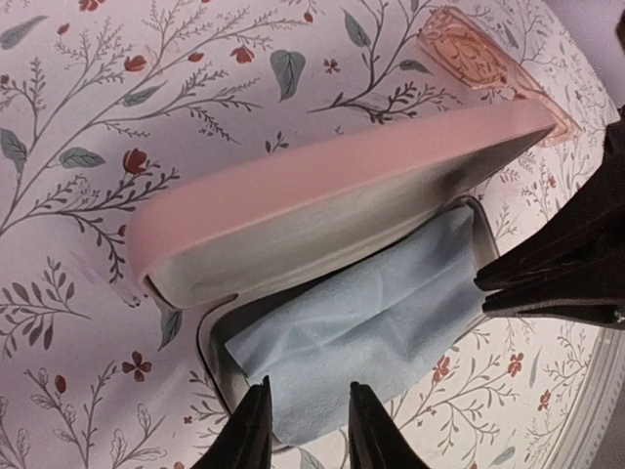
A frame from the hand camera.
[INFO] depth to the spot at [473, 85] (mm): 209
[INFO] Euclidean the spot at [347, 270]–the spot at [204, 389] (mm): 80
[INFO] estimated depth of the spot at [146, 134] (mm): 134
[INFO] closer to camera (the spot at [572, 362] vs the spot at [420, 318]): spot at [420, 318]
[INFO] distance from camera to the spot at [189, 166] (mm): 138
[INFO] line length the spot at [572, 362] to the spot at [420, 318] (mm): 204
